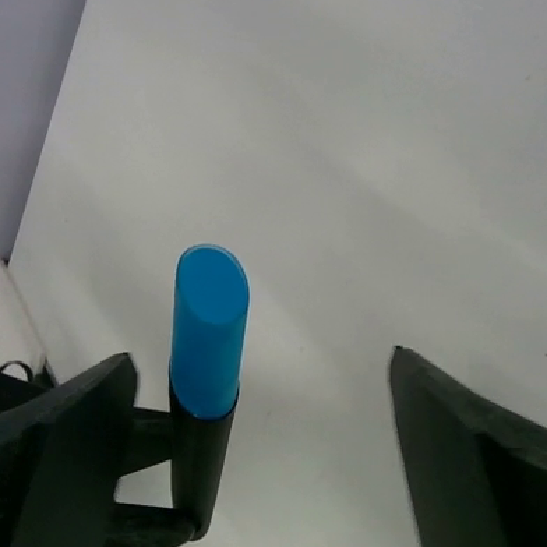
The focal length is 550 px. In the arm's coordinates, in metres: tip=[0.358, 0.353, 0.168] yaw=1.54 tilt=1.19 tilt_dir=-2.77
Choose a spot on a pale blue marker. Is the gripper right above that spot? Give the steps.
Pale blue marker: pixel (212, 282)
Spot straight below the gripper: (262, 361)
Gap right in the picture ≈ 0.016 m (measured in the arm's xy plane; from this camera angle, the point appears left of the landing spot)
Gap up in the picture ≈ 0.017 m
Picture right, in the arm's axes = (cos(yaw), sin(yaw)) = (cos(1.54), sin(1.54)) = (0.031, 1.000)
Picture up, in the arm's axes = (-sin(yaw), cos(yaw)) = (-1.000, 0.031)
Move = gap right × picture right + gap up × picture up = 0.016 × (0.031, 1.000) + 0.017 × (-1.000, 0.031) = (-0.017, 0.017) m
Goal = tip + move = (0.358, 0.353) + (-0.017, 0.017) = (0.341, 0.370) m
Length of the move = √((-0.017)² + 0.017²) = 0.024 m
Lined up (within 0.02 m)? 0.024 ≥ 0.02, so no
